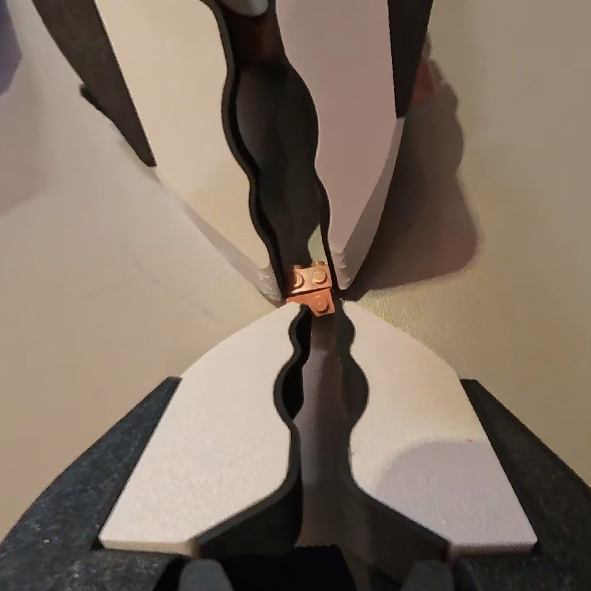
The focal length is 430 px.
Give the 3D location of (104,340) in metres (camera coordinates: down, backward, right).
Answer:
(0.021, -0.180, -0.076)

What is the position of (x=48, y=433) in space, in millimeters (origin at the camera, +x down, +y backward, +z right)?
(58, -174, -98)

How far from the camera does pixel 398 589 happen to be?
0.415 feet

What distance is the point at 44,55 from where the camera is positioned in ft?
0.75

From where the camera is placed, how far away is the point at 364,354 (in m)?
0.10

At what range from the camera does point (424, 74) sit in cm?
17.7

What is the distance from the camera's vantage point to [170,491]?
0.222ft

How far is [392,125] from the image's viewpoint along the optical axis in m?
0.12

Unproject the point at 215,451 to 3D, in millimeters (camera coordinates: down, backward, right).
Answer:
(29, -75, -14)

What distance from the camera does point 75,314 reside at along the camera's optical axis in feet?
0.61

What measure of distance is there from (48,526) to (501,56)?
0.20 m

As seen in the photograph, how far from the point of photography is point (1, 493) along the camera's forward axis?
6.76 inches

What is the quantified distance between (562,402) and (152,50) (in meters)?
0.15

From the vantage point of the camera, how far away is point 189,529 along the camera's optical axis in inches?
2.42
